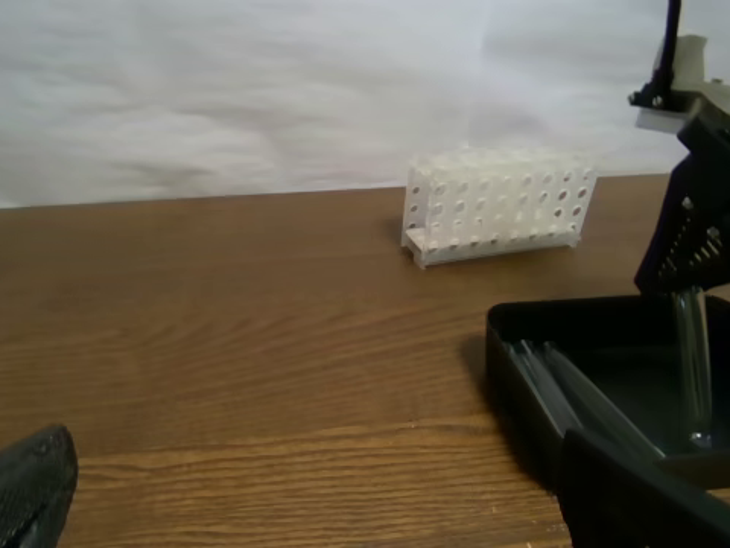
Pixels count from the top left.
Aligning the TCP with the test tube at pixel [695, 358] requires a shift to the right.
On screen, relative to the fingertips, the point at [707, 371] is higher.
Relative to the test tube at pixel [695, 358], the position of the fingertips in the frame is lower.
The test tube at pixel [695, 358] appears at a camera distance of 11.6 inches.
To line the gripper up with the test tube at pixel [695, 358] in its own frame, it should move 8.6 inches right and 4.0 inches down.
